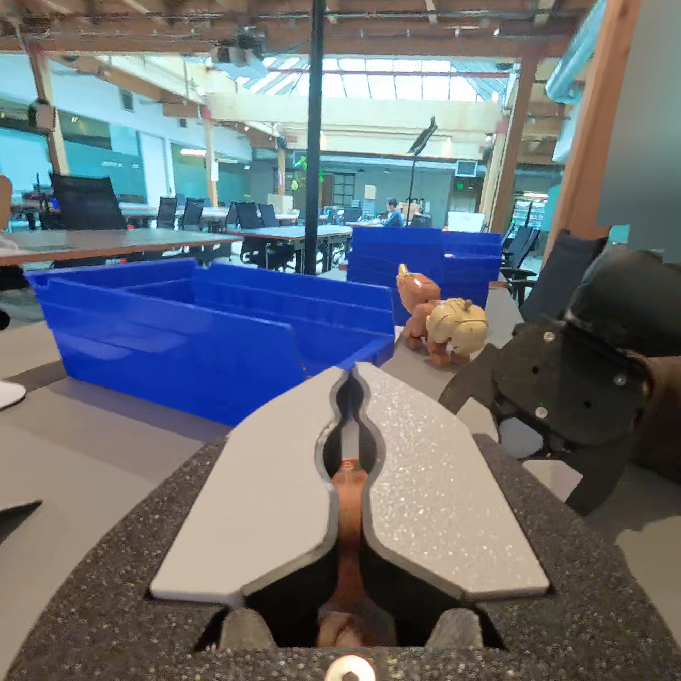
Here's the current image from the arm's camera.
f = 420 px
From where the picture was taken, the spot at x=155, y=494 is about 8 centimeters away.
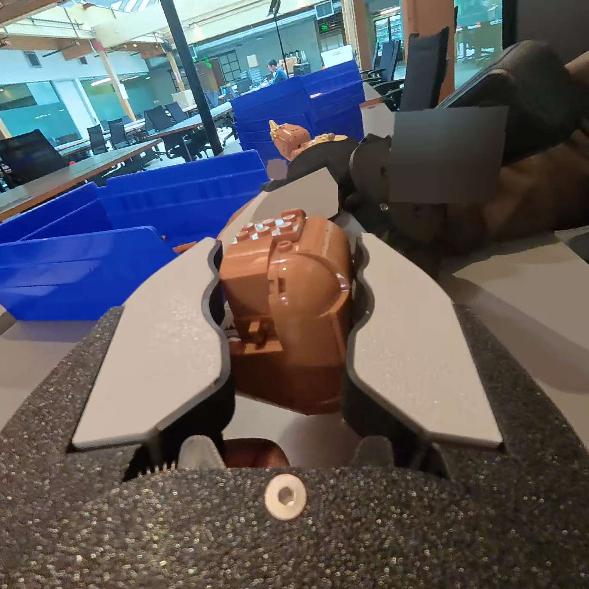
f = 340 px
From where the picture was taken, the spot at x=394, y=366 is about 8 centimeters away.
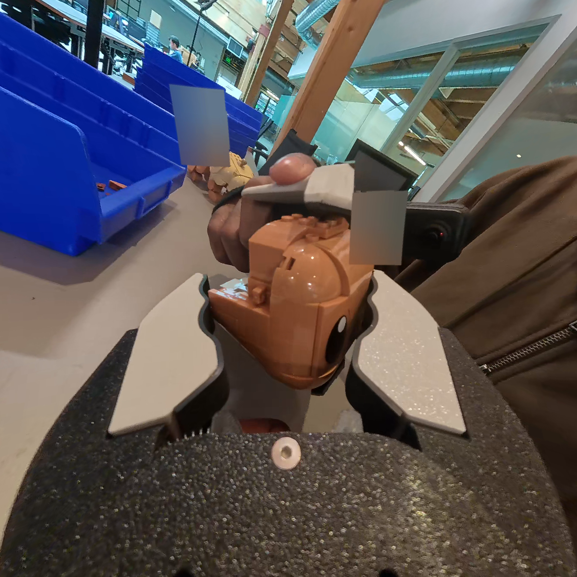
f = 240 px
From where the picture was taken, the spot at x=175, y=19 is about 457 centimeters away.
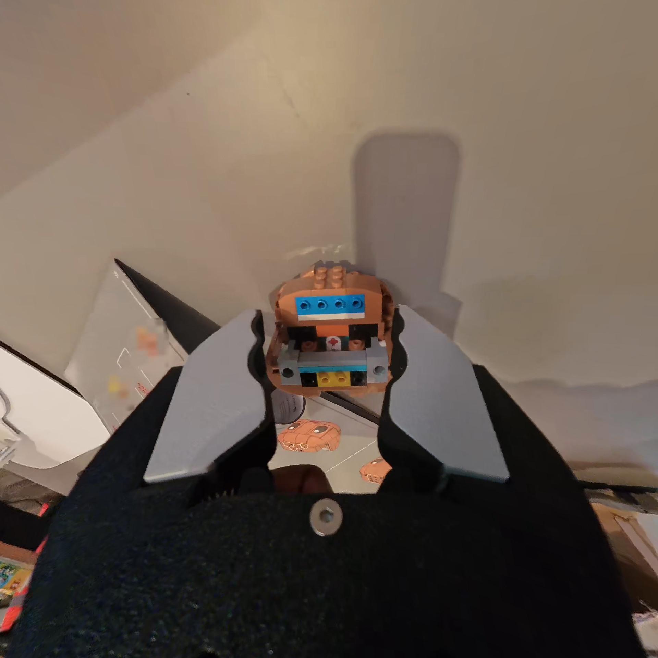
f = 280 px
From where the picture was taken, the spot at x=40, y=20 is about 11 centimeters away.
